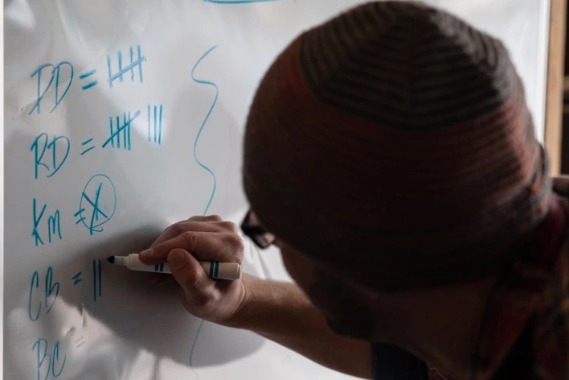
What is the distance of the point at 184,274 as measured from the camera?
0.95 metres

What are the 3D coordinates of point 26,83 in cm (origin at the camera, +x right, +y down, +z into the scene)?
(-26, -11, 90)

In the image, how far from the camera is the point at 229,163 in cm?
108

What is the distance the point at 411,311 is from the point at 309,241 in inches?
4.6

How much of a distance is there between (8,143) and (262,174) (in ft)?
1.14

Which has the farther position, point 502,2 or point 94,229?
point 502,2

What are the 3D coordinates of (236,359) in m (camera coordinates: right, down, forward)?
(-0.06, 0.21, 1.11)

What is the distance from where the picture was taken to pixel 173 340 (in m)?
1.05

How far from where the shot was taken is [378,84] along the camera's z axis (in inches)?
23.7

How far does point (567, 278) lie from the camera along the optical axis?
634mm

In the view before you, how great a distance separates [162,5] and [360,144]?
47 cm

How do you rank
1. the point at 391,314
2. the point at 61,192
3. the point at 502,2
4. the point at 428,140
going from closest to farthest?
1. the point at 428,140
2. the point at 391,314
3. the point at 61,192
4. the point at 502,2

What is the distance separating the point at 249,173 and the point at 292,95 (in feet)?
0.26

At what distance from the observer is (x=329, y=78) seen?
0.62 m

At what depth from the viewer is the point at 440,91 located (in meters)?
0.60

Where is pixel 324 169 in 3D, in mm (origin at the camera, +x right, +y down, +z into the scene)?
(28, -14, 617)

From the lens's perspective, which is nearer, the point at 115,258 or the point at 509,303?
the point at 509,303

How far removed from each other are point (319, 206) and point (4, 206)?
40 centimetres

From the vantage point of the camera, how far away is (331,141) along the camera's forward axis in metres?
0.61

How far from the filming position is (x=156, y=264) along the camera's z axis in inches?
37.8

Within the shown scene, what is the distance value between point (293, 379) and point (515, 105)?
64cm

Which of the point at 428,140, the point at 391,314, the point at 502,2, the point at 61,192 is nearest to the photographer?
the point at 428,140
